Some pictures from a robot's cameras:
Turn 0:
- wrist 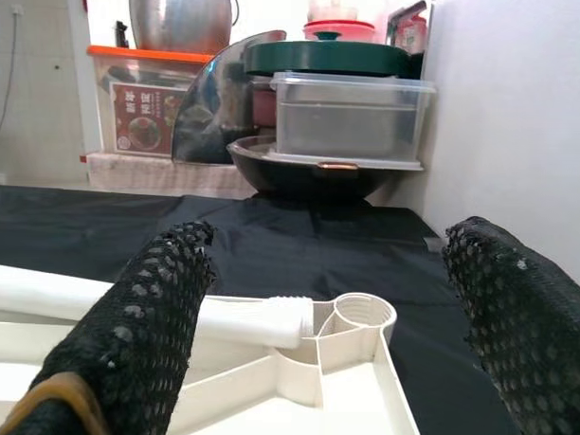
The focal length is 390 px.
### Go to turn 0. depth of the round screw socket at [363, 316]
The camera is 32 cm from the round screw socket at [363, 316].

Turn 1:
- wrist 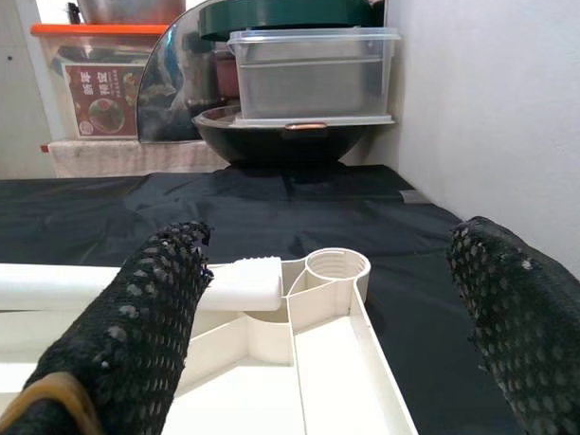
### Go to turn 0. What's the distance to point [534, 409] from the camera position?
Point [534, 409] sits about 7 cm away.

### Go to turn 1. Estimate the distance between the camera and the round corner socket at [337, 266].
It's about 32 cm away.

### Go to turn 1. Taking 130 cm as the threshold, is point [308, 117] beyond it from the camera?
No.

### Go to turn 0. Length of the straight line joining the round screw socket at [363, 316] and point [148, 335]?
Somewhere around 28 cm.

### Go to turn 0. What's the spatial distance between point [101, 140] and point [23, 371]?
I'd say 93 cm.

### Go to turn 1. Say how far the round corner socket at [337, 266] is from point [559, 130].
Just about 21 cm.

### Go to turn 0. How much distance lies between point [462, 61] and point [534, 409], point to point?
Somewhere around 57 cm.

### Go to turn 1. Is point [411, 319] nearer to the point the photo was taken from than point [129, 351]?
No.

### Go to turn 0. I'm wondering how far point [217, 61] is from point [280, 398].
Somewhere around 90 cm.

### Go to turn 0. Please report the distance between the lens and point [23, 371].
About 25 cm.

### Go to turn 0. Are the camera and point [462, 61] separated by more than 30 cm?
Yes.

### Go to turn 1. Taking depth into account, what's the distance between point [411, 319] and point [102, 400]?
My estimate is 25 cm.

